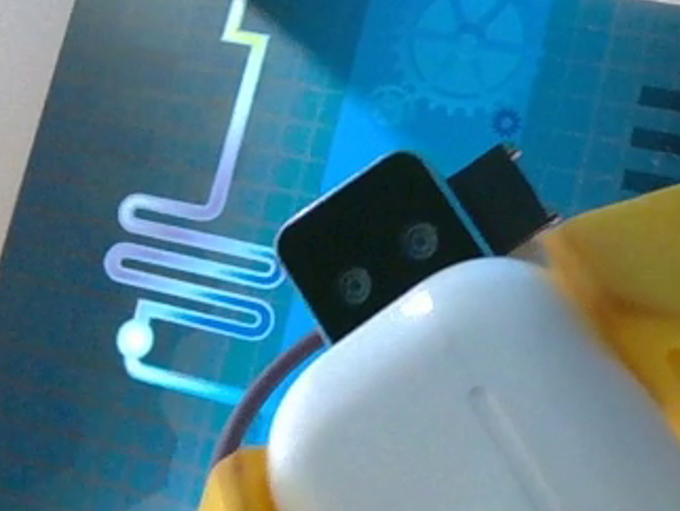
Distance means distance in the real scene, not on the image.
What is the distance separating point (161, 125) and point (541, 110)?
0.41 metres

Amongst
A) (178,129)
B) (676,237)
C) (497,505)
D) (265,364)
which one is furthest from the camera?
(178,129)

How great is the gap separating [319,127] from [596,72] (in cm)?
29.0

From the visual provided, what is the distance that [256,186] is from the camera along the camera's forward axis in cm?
88.9

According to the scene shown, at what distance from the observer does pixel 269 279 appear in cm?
86.7

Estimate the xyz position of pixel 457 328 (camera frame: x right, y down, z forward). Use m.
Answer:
(0.013, 0.008, 0.087)

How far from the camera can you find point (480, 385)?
8.3cm

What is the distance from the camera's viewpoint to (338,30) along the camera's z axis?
0.89m

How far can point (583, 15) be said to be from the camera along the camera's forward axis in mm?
812

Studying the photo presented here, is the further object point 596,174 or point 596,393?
point 596,174

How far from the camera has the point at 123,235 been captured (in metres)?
0.93

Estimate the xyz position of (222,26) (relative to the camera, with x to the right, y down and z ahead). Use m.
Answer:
(-0.124, -0.249, 0.931)

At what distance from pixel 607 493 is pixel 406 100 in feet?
2.63

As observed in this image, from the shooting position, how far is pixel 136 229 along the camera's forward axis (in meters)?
0.92

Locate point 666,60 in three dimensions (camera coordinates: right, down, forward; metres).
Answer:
(0.322, -0.194, 0.780)

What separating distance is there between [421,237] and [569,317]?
99mm

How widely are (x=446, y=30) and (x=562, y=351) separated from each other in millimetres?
813

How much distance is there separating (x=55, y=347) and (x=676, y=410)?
90.4 cm

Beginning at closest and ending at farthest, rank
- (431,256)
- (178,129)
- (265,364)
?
(431,256) → (265,364) → (178,129)

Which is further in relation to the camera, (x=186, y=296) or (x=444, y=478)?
(x=186, y=296)

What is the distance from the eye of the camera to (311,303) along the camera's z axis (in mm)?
191

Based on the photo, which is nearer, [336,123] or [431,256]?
[431,256]

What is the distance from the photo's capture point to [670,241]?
9.8 centimetres
